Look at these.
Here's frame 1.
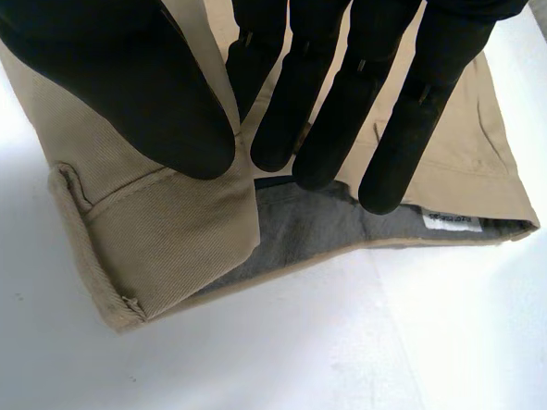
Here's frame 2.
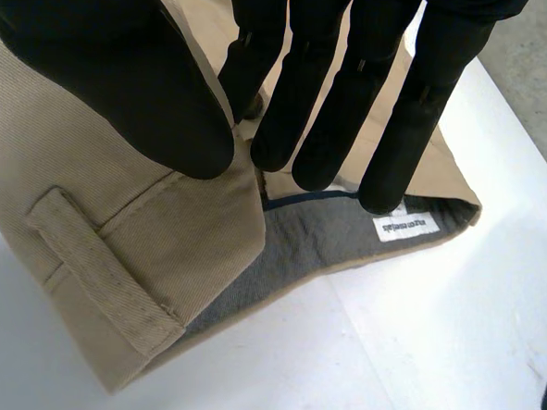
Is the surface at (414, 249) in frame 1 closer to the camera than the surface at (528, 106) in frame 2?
Yes.
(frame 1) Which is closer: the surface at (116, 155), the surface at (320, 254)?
The surface at (116, 155).
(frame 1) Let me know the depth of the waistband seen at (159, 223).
Approximately 121 mm.
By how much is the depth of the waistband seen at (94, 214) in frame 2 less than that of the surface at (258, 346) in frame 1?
42 mm.
